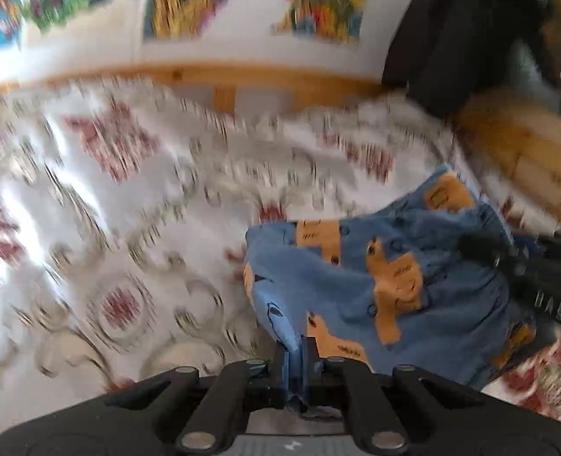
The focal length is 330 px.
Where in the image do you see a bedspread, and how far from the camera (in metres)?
(117, 210), 0.358 metres

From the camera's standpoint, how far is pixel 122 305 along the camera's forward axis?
265 mm

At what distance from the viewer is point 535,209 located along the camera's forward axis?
1.157 feet

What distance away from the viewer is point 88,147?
1.203 ft

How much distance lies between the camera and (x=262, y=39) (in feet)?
2.23

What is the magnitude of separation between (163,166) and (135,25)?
0.46 metres

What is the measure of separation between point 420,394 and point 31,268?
1.037 ft

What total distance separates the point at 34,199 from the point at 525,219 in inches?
25.06

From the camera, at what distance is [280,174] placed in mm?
472

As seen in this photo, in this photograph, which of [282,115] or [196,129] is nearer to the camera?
[196,129]

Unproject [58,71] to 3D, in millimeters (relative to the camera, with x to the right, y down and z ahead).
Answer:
(-506, -377, 548)

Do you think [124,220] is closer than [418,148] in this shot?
Yes

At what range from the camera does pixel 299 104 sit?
73.0 centimetres

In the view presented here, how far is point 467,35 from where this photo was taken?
452 millimetres

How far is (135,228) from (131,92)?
0.955ft

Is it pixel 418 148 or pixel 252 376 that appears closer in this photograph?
pixel 252 376

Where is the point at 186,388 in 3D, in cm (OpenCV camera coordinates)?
(-2.7, 4.4, 7.9)

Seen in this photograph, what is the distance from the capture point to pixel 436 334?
0.18 m
